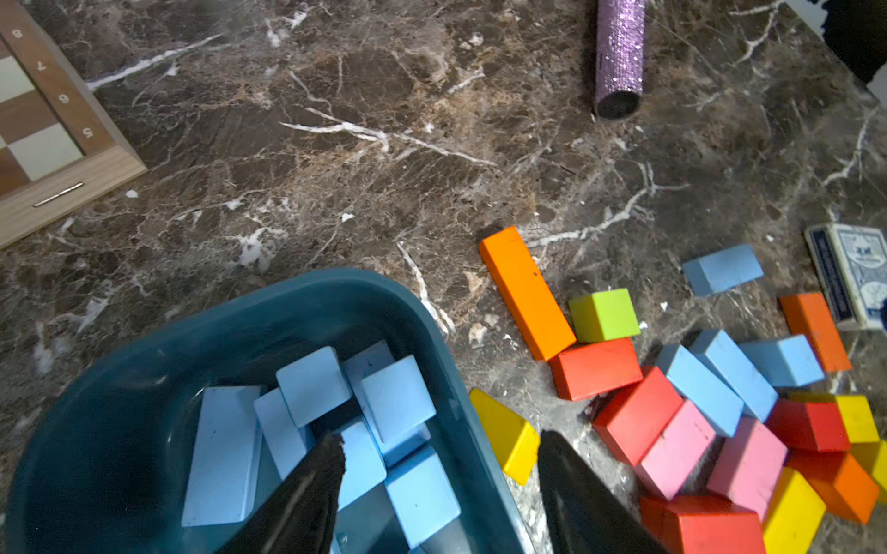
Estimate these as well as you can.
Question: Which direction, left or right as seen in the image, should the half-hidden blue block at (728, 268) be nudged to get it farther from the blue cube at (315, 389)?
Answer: Right

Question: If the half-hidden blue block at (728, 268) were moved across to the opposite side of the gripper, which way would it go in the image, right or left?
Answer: Left

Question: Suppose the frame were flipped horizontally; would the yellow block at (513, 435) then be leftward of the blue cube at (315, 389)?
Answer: Yes

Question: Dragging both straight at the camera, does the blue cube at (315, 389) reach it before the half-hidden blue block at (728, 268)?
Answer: Yes

